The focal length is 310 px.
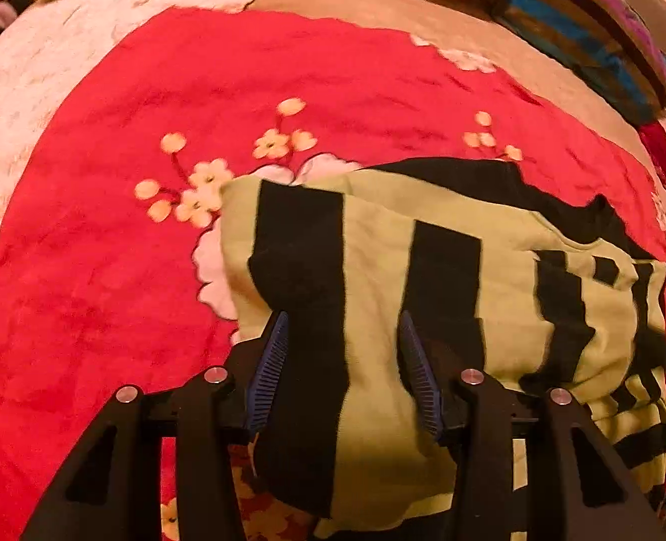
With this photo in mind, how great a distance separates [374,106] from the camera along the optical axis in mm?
218

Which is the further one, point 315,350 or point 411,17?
point 411,17

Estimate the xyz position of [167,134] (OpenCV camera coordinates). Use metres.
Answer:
(-0.113, -0.089, 0.173)

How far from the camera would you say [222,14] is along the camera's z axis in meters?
0.231

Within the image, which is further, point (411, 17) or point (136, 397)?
point (411, 17)

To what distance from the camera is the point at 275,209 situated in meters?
0.156

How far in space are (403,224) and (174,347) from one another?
5.52 inches

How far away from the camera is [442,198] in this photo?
0.192m

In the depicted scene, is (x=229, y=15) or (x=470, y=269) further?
(x=229, y=15)

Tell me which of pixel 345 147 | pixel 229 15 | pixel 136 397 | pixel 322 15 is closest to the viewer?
pixel 136 397

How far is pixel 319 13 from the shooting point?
0.301 meters

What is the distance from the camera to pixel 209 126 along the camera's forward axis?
18.4 centimetres

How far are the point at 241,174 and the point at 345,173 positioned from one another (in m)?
0.065

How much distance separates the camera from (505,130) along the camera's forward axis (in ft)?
0.820

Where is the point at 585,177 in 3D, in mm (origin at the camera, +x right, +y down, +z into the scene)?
(297, -102, 261)

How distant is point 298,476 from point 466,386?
75 millimetres

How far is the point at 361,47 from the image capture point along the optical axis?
240 millimetres

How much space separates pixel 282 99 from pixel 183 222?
118mm

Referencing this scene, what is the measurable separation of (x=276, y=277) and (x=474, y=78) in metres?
0.308

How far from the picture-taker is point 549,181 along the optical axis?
0.788 ft

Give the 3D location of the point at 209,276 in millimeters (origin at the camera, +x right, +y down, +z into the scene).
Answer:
(-66, 4, 157)

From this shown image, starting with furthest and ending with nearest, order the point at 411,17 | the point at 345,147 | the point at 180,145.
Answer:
the point at 411,17, the point at 345,147, the point at 180,145

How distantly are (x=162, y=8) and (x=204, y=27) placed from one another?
0.471ft
